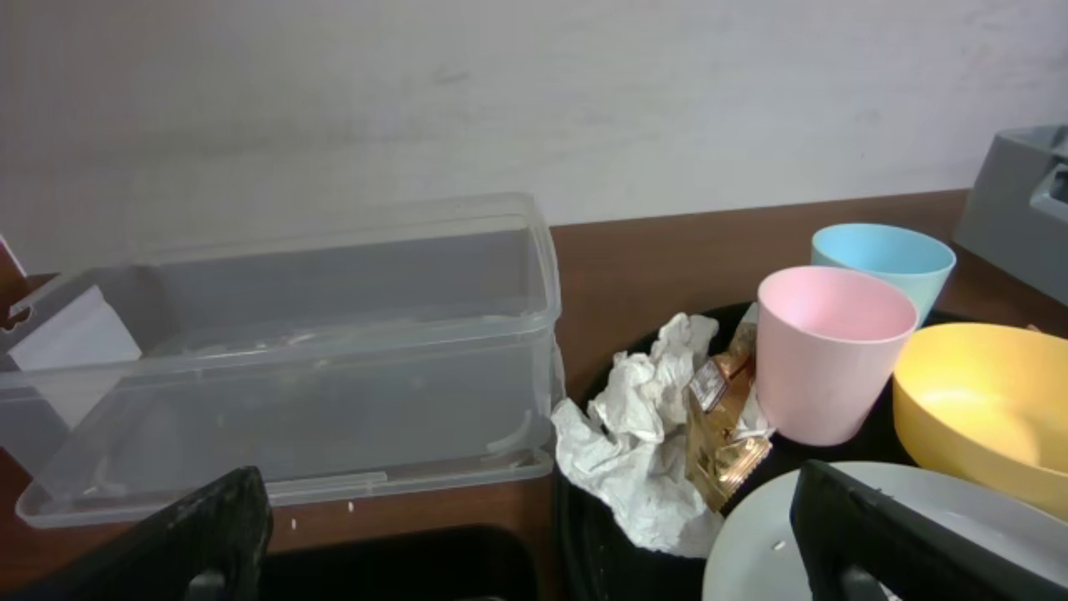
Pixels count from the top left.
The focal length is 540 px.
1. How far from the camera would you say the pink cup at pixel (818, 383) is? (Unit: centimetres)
28.5 cm
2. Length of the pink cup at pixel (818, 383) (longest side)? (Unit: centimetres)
10.0 cm
